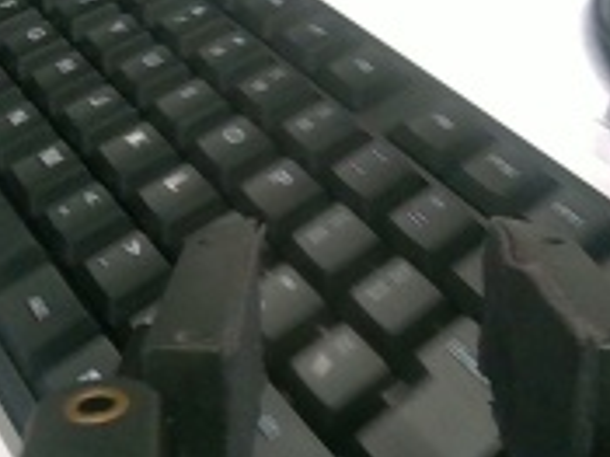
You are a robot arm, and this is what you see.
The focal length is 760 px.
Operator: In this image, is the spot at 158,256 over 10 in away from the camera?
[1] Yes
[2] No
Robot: 2
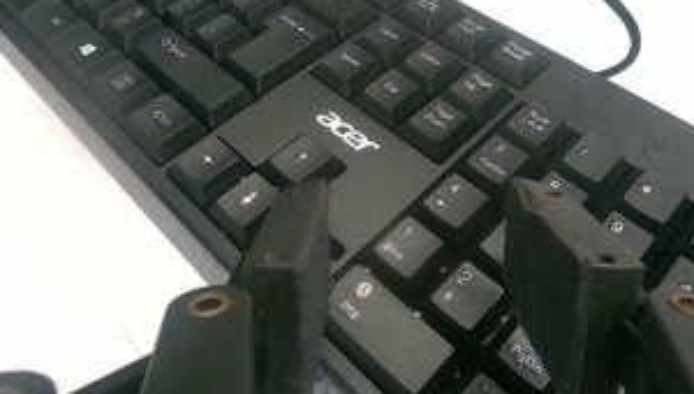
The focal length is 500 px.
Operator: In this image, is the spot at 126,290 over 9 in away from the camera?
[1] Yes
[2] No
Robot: 2
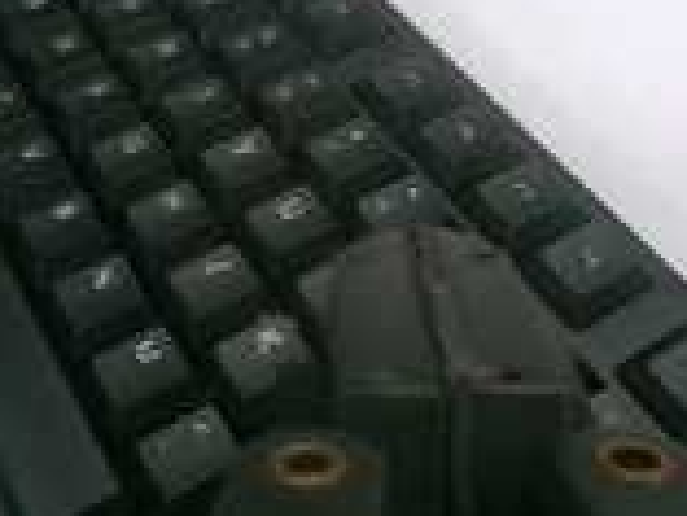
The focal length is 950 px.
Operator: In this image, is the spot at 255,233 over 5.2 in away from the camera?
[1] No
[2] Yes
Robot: 2
